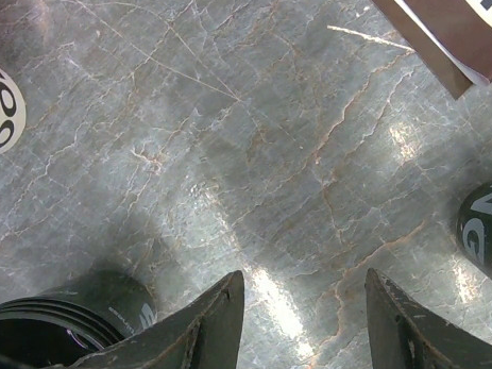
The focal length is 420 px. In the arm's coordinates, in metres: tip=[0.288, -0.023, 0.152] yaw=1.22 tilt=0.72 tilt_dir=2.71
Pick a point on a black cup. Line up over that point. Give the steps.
Black cup: pixel (91, 297)
Where the gripper would land: (291, 220)
Gap right in the picture ≈ -0.107 m
Gap up in the picture ≈ -0.027 m
Picture right, in the arm's axes = (cos(yaw), sin(yaw)) = (cos(1.22), sin(1.22)) = (0.344, 0.939)
Picture up, in the arm's axes = (-sin(yaw), cos(yaw)) = (-0.939, 0.344)
Move = gap right · picture right + gap up · picture up = -0.107 · (0.344, 0.939) + (-0.027) · (-0.939, 0.344) = (-0.011, -0.110) m
Target = tip + move = (0.288, -0.023) + (-0.011, -0.110) = (0.277, -0.133) m
Length of the move = √((-0.011)² + (-0.110)²) = 0.111 m
Lined up to begin with (within 0.02 m)? 0.111 ≥ 0.02, so no
